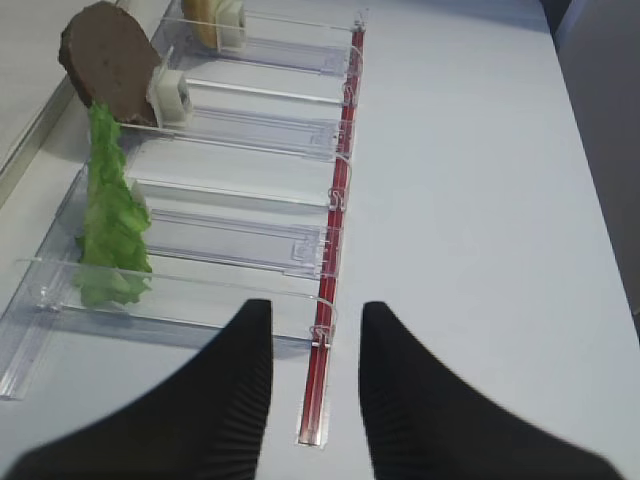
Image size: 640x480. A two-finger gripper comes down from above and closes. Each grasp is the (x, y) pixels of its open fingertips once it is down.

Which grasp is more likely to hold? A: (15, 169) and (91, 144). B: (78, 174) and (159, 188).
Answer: B

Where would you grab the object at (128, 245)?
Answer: [[68, 188], [162, 197]]

